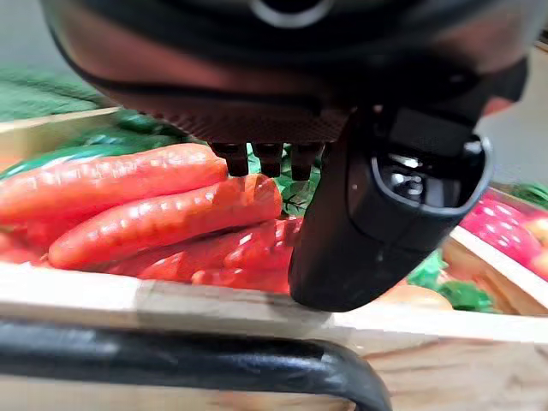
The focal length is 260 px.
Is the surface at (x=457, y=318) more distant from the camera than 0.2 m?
no
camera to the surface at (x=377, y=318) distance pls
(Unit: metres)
0.106 m
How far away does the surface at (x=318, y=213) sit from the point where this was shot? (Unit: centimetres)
7.1 cm
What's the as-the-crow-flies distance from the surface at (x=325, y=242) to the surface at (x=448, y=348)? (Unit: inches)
3.6 in
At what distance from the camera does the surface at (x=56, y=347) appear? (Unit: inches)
3.3 in
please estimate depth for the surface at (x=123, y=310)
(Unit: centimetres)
8.6 cm
